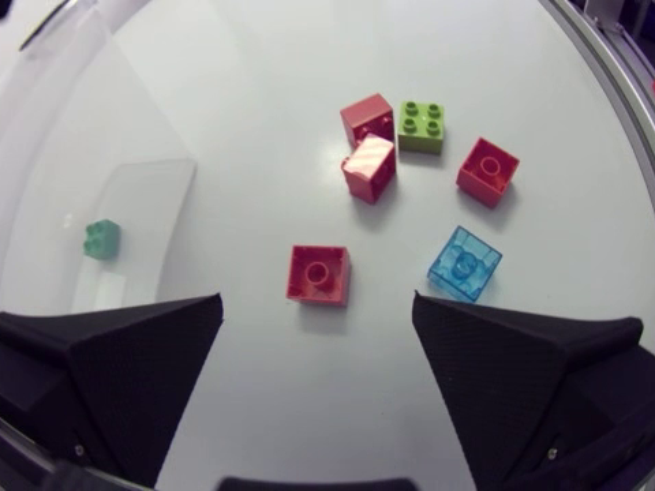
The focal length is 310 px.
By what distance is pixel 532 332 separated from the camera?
0.051 metres

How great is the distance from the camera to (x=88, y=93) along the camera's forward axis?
121 mm

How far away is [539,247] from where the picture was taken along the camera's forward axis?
0.168 metres

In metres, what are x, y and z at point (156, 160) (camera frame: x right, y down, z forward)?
(-0.129, -0.063, 0.201)

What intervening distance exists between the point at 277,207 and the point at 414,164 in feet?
0.334

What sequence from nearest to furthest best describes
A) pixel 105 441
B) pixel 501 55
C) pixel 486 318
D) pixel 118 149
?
pixel 105 441
pixel 486 318
pixel 118 149
pixel 501 55

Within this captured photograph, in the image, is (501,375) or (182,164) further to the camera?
(182,164)

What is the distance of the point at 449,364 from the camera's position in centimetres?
8.3

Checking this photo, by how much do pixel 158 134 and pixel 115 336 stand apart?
20.2cm

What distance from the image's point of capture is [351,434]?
0.161 m

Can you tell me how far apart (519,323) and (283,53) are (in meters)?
0.322

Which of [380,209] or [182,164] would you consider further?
[182,164]

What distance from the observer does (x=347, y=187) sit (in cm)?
21.1

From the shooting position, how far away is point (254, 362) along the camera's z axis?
0.187 meters

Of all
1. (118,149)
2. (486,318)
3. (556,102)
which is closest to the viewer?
(486,318)

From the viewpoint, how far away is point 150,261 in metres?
0.216

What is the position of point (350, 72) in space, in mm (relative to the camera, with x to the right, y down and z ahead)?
(21, -154, 246)

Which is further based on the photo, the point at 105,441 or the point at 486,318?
the point at 486,318

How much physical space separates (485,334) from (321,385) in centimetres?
13.1

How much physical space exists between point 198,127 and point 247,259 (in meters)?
0.154

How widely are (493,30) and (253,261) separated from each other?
0.326m

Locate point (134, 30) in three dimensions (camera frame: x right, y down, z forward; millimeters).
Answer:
(-413, -454, 446)

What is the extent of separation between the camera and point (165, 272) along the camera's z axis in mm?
223
